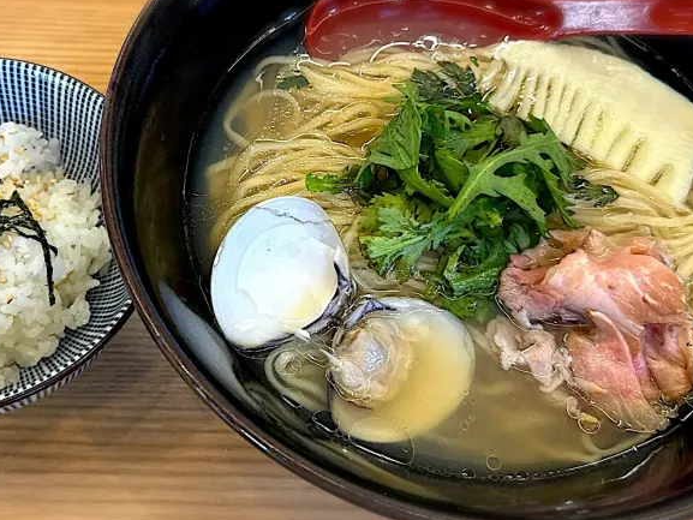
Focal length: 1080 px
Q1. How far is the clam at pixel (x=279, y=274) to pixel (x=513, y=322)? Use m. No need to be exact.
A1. 0.07 metres

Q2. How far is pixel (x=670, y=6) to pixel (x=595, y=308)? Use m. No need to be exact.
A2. 0.11 metres

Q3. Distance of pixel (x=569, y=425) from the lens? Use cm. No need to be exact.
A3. 31 centimetres

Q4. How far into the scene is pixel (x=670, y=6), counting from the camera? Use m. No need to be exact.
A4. 0.35 metres

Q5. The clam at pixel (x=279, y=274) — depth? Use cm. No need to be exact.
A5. 31 centimetres

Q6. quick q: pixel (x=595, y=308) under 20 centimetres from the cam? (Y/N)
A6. N

